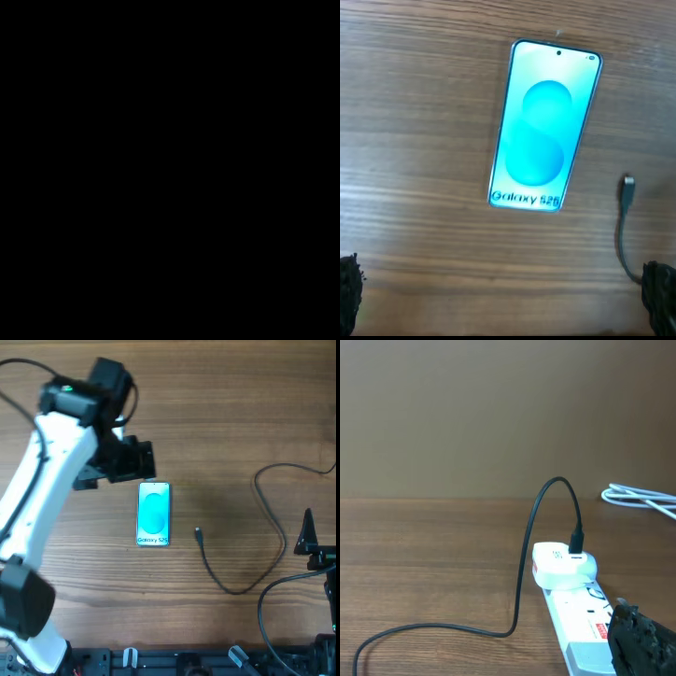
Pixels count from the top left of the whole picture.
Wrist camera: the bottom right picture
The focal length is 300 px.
In the gripper's forward direction, the gap from the tips to the socket @ x=578, y=611 measures 174 millimetres.
With the gripper as reference, the socket @ x=578, y=611 sits to the right.
